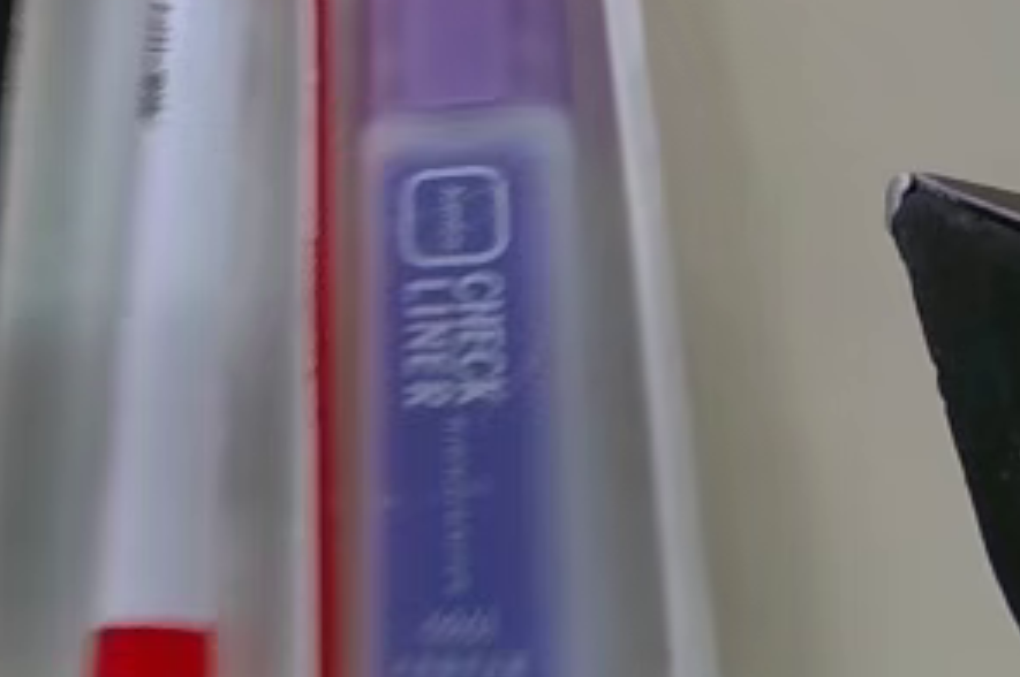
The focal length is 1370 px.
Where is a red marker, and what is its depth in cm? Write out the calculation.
Location: (157, 540)
Edge pixels: (132, 223), (232, 230)
Size in the image = √((232 − 132)² + (230 − 223)²) = 100 px
Physical size ≈ 1.2 cm
Depth = focal length × physical size ÷ size in the image = 1370 × 1.2 ÷ 100 = 16.4 cm
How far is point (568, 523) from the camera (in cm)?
13.7
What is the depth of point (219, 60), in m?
0.173
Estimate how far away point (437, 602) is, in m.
0.135
